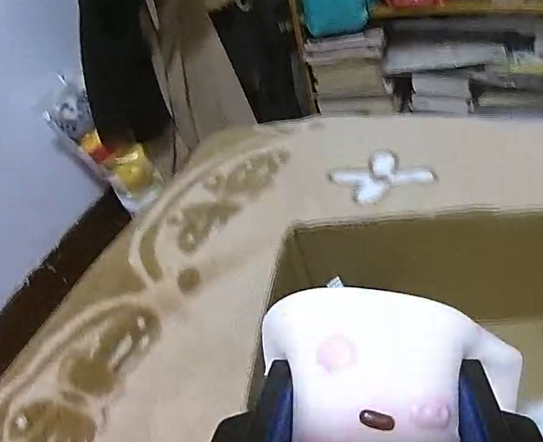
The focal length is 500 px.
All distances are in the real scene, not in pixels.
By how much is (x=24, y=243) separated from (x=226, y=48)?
724 millimetres

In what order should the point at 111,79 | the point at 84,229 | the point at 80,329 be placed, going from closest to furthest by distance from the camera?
the point at 80,329
the point at 111,79
the point at 84,229

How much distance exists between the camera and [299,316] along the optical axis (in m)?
0.116

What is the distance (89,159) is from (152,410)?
100.3 centimetres

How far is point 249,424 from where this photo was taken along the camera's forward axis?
0.095 meters

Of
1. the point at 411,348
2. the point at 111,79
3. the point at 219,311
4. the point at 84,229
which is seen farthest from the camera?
the point at 84,229

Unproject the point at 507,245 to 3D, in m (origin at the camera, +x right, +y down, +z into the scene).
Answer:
(0.146, 0.015, 0.287)

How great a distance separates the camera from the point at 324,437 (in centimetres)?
9.8

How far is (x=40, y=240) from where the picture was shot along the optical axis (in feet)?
4.125

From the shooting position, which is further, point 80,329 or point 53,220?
point 53,220

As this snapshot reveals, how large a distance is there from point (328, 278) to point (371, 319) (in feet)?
0.753

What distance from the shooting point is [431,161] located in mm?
537

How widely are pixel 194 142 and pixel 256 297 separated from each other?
3.127 ft

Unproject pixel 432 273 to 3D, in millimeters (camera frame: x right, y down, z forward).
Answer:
(106, 34, 316)

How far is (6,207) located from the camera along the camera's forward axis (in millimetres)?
1148

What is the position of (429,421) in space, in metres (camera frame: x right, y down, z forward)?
(0.032, 0.042, 0.095)

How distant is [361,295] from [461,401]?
1.31 inches

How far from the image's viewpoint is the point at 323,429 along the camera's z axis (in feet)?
0.323

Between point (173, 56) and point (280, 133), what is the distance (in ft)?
2.020

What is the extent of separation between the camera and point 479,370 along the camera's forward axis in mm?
102

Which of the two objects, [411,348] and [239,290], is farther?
[239,290]

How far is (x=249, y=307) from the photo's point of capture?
1.386 ft

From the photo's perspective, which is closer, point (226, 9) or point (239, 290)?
point (239, 290)
